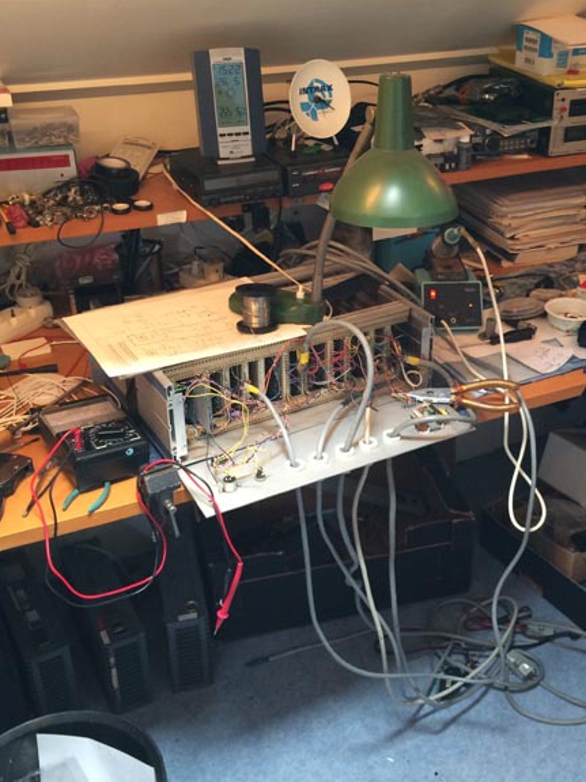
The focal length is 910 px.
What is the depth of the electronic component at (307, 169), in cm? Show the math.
Opposite edges: (269, 155), (348, 155)
Real span ≈ 16.6 cm
Span in the image = 348 − 269 = 79 px
Distance = focal length × real span / span in the image = 910 × 16.6 / 79 = 191.2 cm
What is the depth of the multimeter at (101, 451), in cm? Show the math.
Opposite edges: (55, 462), (143, 432)
Real span ≈ 14.7 cm
Span in the image = √((143 − 55)² + (462 − 432)²) = 93 px
Distance = focal length × real span / span in the image = 910 × 14.7 / 93 = 143.8 cm
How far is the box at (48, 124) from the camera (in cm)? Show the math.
Opposite edges: (8, 127), (80, 125)
Real span ≈ 14.5 cm
Span in the image = √((80 − 8)² + (127 − 125)²) = 72 px
Distance = focal length × real span / span in the image = 910 × 14.5 / 72 = 183.3 cm
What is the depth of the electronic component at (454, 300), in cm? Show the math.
Opposite edges: (419, 300), (483, 300)
Real span ≈ 12.1 cm
Span in the image = 483 − 419 = 64 px
Distance = focal length × real span / span in the image = 910 × 12.1 / 64 = 172.0 cm
